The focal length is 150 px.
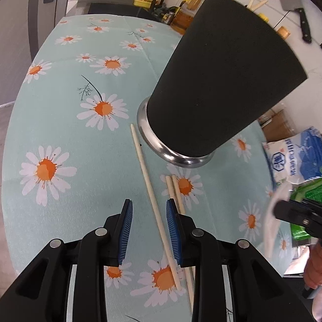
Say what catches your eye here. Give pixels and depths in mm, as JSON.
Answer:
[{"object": "pale blue daisy-print cloth", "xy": [55, 119], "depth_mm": 139}, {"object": "single pale chopstick", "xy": [149, 187], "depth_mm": 151}, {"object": "tall black utensil holder", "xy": [219, 82], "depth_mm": 90}]

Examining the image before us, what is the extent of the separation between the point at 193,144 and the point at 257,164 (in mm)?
182

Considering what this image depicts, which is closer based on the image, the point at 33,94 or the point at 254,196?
the point at 33,94

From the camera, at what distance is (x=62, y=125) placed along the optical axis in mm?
140

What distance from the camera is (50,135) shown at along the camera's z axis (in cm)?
13.0

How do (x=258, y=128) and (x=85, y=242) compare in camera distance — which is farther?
(x=258, y=128)

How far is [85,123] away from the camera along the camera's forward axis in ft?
0.497

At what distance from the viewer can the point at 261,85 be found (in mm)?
77

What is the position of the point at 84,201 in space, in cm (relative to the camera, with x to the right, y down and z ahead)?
(-6.9, 3.7, 12.2)

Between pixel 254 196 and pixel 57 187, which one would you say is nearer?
pixel 57 187

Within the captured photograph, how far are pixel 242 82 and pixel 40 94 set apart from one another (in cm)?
22.2

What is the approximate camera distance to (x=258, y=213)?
20.5 cm

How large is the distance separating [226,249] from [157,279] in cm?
9.2

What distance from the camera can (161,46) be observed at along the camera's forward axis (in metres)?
0.304

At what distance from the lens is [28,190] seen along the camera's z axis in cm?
10.1

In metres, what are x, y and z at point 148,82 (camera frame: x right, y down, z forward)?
(-0.018, -0.123, 0.218)

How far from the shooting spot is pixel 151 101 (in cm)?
16.3

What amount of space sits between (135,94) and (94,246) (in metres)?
0.191
